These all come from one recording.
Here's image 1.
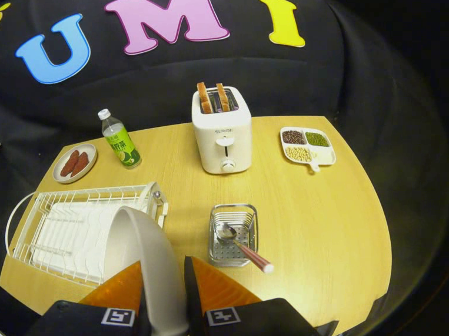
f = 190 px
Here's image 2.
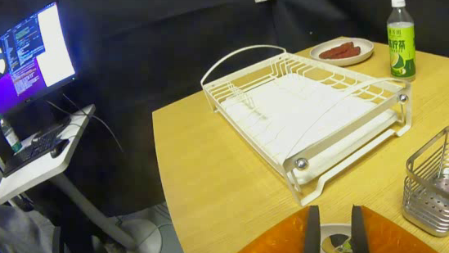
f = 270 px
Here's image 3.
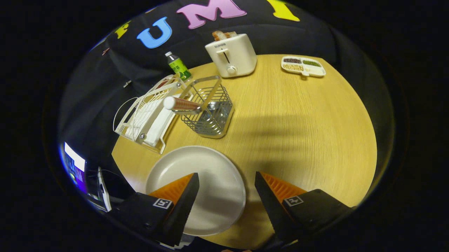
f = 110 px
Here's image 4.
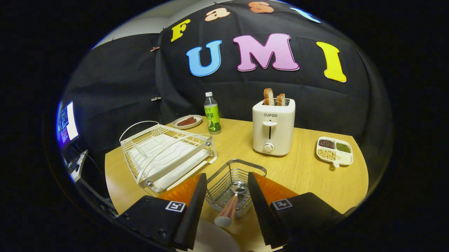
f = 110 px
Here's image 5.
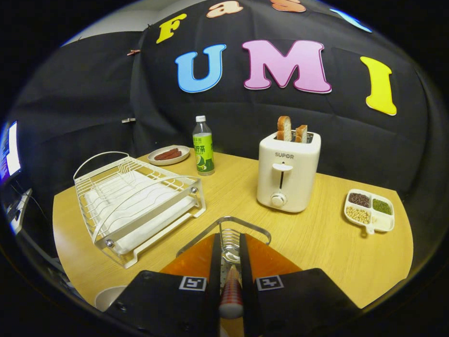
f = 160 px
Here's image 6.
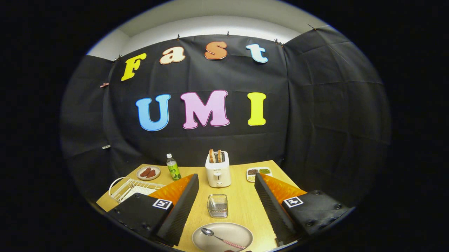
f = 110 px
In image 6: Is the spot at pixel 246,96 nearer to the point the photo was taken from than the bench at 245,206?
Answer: no
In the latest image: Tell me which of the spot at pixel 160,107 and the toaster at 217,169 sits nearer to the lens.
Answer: the toaster at 217,169
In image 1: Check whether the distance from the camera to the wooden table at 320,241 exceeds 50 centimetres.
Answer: no
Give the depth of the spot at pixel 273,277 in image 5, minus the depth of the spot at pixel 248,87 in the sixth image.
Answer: -78.1 centimetres
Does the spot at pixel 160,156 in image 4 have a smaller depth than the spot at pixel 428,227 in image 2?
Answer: no
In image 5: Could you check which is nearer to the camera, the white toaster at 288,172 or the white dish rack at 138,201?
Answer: the white toaster
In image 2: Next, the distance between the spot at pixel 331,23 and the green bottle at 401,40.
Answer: 58.2 centimetres
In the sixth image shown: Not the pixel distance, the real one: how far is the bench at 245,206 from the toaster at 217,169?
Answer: 24.8 centimetres
